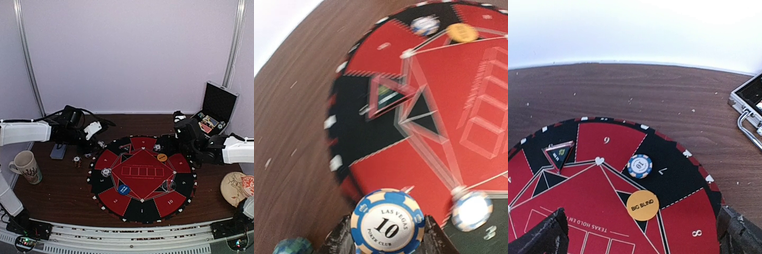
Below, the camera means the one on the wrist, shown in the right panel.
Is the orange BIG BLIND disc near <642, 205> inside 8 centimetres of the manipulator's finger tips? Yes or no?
no

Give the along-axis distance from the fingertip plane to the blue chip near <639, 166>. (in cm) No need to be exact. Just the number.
17

